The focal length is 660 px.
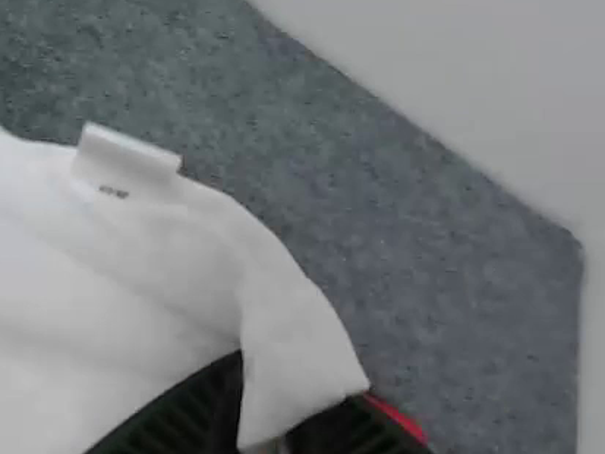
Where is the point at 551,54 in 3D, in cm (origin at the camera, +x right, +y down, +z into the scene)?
(18.0, -12.4, 47.9)

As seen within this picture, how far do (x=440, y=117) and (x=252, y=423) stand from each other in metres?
0.474

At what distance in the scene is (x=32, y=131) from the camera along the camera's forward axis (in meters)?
0.370

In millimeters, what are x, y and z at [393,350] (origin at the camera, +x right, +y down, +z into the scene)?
(65, 89, 468)

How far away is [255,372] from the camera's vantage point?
123mm

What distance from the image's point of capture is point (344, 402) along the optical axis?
0.379 ft

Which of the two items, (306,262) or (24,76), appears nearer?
(24,76)

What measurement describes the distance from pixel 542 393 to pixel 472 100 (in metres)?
0.251

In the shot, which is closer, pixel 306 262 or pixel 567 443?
pixel 306 262

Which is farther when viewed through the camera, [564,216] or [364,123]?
[564,216]

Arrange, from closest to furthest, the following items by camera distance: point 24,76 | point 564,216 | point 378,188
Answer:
point 24,76 → point 378,188 → point 564,216

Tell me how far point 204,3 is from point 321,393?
406 mm

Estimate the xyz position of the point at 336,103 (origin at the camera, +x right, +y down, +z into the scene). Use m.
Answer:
(0.026, -0.096, 0.514)

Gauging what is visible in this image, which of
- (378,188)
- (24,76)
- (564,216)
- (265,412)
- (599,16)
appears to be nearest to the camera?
(265,412)

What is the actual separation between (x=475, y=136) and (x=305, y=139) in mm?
171

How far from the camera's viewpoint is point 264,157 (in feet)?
1.496

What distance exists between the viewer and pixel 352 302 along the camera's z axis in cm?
45.9

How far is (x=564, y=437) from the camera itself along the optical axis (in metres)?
0.546

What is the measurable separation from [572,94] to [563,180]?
11.0cm

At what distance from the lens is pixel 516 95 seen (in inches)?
20.51

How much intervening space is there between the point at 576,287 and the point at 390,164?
0.237 meters

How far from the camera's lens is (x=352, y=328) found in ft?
1.484

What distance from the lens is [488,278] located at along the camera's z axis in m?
0.552
